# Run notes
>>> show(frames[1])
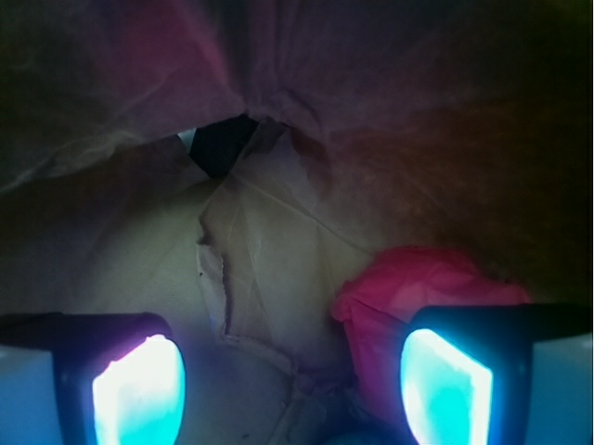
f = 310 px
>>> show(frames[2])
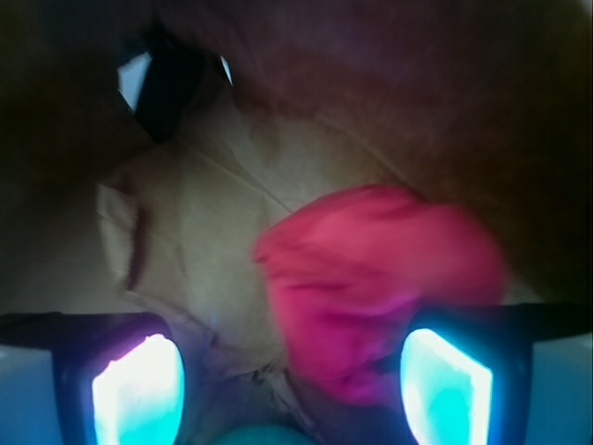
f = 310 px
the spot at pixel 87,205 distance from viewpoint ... 10.0 centimetres
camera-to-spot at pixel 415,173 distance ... 8.8 centimetres
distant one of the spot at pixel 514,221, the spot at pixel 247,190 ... the spot at pixel 247,190
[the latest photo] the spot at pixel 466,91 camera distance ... 6.5 centimetres
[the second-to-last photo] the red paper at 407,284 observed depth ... 8.1 centimetres
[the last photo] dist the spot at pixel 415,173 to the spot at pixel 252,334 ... 6.6 centimetres
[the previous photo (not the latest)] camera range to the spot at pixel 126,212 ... 9.9 centimetres
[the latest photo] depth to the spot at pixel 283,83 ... 8.5 centimetres
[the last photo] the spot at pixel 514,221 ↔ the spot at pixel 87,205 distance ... 13.0 centimetres
